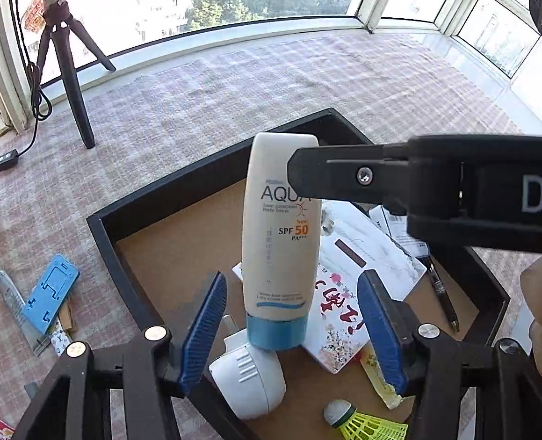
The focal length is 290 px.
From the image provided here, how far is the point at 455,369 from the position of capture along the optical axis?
0.056 meters

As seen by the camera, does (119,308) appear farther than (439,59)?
No

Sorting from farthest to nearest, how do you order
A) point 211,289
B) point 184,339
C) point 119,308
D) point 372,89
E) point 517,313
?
point 372,89, point 517,313, point 119,308, point 211,289, point 184,339

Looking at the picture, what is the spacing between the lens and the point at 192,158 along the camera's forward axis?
323 mm

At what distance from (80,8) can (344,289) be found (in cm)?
54.9

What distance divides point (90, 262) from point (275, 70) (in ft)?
1.367

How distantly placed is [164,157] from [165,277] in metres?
0.146

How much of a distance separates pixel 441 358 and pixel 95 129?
412 millimetres

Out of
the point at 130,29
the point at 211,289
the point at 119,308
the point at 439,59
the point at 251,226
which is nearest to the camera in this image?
the point at 211,289

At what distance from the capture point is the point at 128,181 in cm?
29.1

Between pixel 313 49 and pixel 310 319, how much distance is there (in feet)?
1.778

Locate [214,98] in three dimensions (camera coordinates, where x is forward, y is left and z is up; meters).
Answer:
(0.386, 0.084, 0.174)

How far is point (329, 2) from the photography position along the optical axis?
2.086 feet

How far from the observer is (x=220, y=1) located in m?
0.470

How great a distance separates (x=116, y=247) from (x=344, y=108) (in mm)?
388

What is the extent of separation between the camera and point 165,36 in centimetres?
45.7

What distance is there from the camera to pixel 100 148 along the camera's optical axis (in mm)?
305

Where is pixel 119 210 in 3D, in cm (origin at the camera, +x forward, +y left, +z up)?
(23.8, 14.0, 0.7)

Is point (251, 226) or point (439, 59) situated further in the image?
point (439, 59)

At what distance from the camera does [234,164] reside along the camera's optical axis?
29.9 centimetres

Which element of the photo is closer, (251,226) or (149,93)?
(251,226)

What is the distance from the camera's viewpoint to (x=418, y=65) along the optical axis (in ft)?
2.087

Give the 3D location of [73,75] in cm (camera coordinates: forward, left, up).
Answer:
(26.5, 25.7, 17.6)
